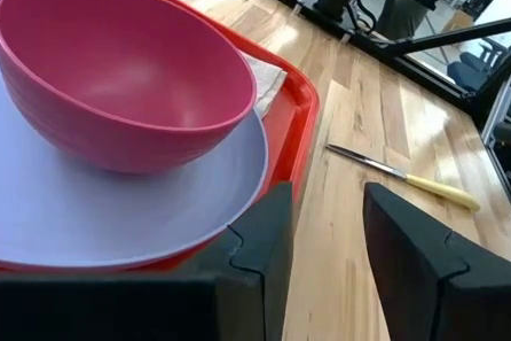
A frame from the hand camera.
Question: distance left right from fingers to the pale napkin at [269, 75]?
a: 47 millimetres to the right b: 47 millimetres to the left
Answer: b: 47 millimetres to the left

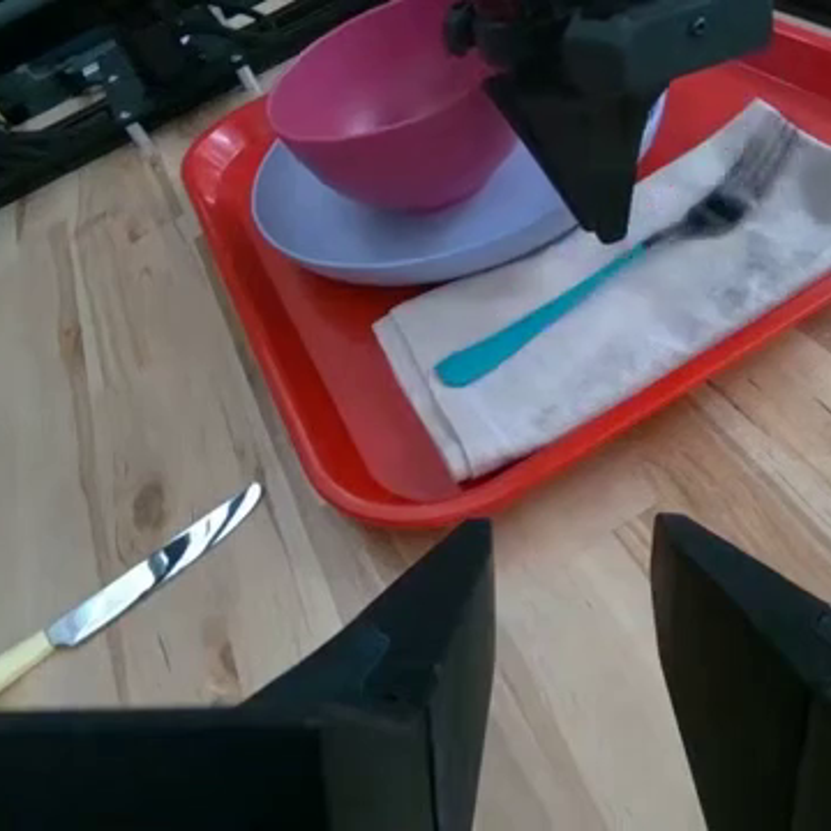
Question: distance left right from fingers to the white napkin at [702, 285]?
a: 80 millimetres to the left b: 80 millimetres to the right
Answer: b: 80 millimetres to the right

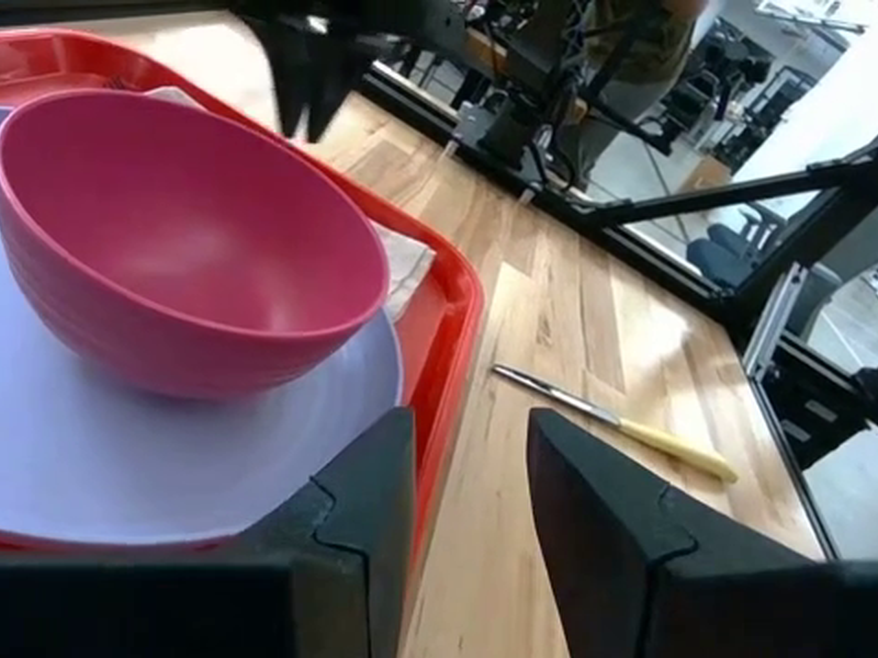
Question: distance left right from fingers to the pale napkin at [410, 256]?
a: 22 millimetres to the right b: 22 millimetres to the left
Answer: b: 22 millimetres to the left

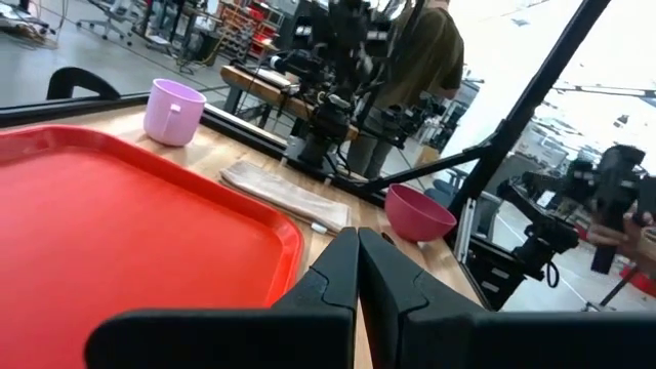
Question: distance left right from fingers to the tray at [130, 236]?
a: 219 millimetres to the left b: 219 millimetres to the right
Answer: a: 219 millimetres to the left

